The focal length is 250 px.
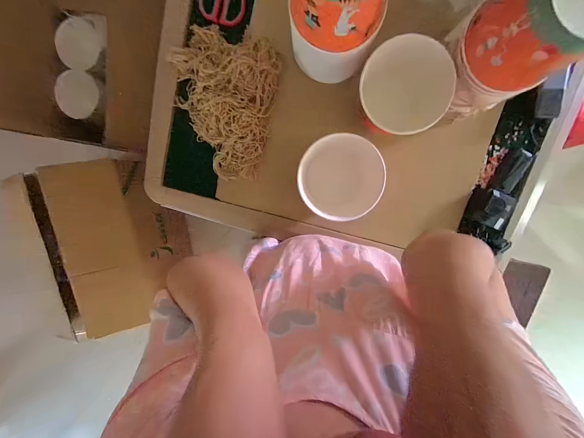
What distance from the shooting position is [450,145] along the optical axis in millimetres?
599

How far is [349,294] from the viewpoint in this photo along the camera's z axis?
32.7 cm

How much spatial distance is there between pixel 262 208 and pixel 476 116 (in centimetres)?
52.0

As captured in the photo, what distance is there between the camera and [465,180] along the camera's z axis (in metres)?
0.595

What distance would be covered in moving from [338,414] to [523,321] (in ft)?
4.112

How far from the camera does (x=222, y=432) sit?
0.134 m

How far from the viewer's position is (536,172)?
589mm

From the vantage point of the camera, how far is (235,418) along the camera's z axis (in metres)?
0.140

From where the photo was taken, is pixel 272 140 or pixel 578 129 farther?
pixel 578 129

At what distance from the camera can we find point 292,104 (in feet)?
1.947

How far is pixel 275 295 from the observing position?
0.328 m

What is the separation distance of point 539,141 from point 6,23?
1448 millimetres

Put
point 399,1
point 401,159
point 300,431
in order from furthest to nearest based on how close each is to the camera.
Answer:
1. point 401,159
2. point 399,1
3. point 300,431

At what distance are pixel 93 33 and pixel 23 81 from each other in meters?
0.285

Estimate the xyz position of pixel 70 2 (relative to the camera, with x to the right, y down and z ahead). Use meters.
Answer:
(-0.750, -0.734, 0.848)

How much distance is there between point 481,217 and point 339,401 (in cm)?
55.9

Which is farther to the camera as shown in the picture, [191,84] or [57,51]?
[57,51]

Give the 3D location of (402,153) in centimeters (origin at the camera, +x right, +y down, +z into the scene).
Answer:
(30.8, -18.4, 69.8)

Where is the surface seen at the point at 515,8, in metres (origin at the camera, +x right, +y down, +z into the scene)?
(0.300, -0.282, 0.336)

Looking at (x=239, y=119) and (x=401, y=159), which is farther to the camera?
(x=401, y=159)

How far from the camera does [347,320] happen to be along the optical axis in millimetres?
294

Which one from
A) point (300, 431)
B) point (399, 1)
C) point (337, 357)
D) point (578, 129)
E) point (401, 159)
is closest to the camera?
point (300, 431)

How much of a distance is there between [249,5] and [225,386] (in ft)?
2.310
